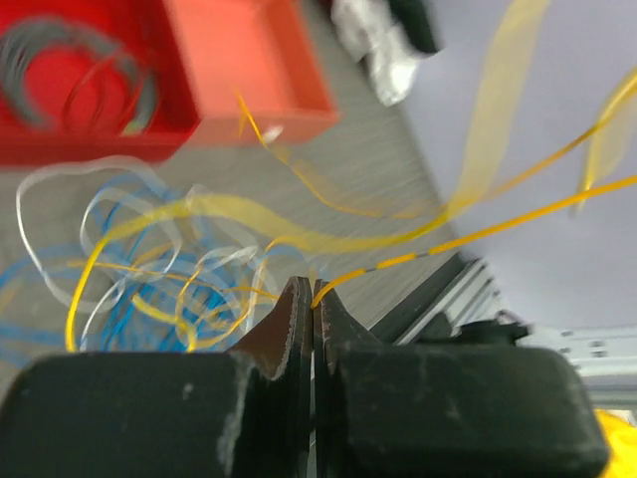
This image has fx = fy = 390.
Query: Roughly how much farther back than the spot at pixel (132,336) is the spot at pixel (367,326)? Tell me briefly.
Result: 187 millimetres behind.
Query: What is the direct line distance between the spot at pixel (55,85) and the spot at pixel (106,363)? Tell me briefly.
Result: Around 374 millimetres, point to point.
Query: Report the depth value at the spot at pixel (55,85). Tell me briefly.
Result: I'd say 318 millimetres.
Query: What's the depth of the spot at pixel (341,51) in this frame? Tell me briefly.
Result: 634 millimetres, roughly.
